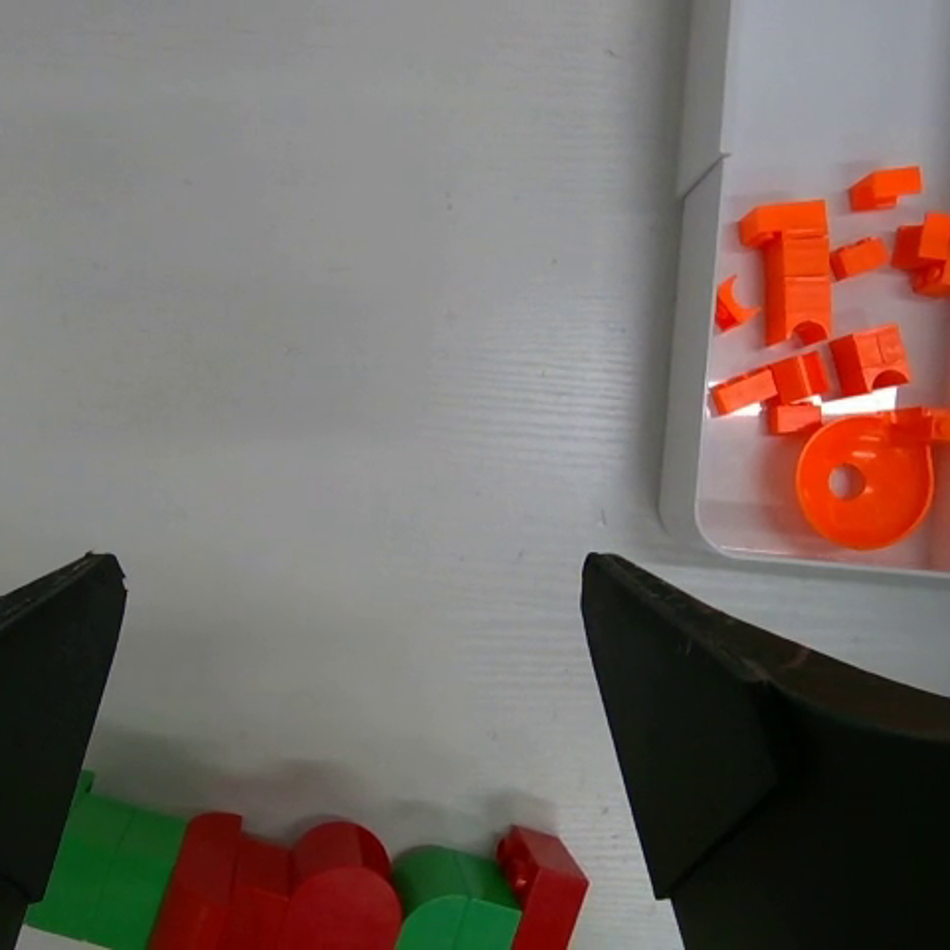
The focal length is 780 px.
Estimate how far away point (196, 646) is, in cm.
29.3
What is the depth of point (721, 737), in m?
0.089
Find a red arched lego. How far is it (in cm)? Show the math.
Location: (549, 881)
Edges: (513, 892), (587, 879)
Apparent size = sqrt((587 - 513)^2 + (892 - 879)^2) = 75 px
Actual size ≈ 2.5 cm
Distance = focal length * actual size / apparent size = 780 * 2.5 / 75 = 26.0 cm
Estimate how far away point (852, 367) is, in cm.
27.4
